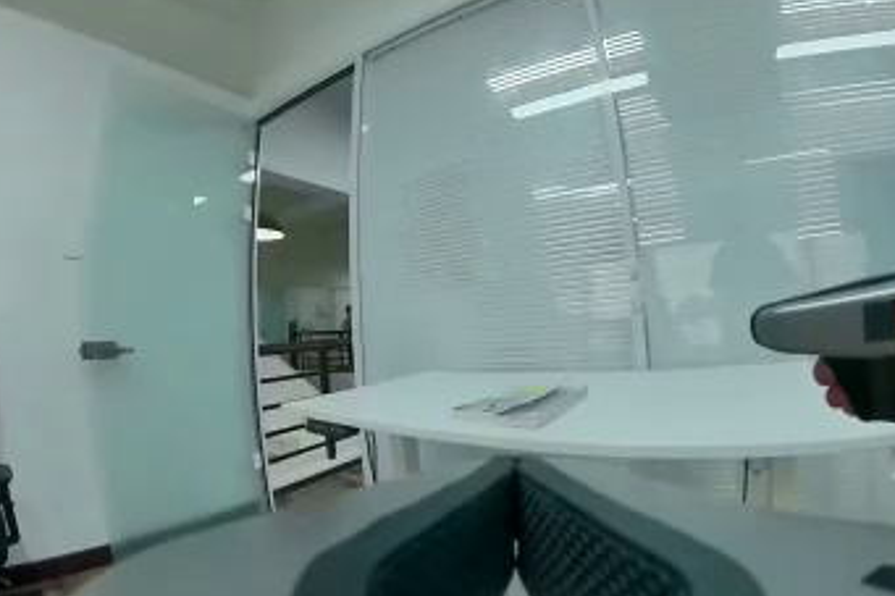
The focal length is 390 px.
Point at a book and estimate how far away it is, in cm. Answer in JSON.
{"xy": [523, 408], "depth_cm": 70.6}
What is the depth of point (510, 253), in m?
1.295
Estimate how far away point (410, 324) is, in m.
1.448
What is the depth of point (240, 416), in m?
1.832
